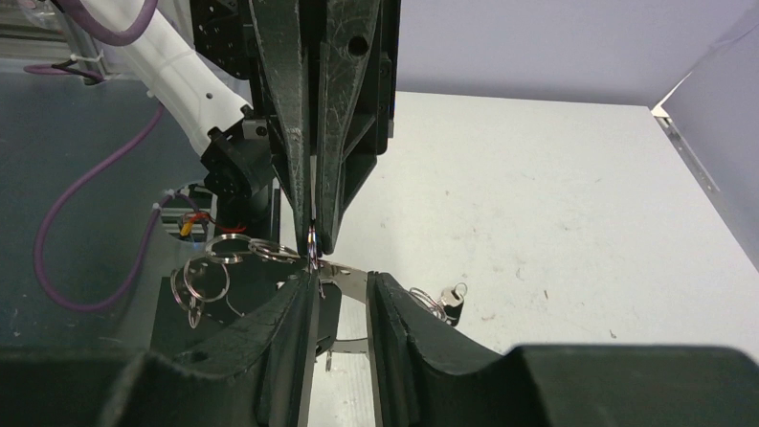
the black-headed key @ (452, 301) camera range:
51.6 cm
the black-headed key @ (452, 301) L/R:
Right
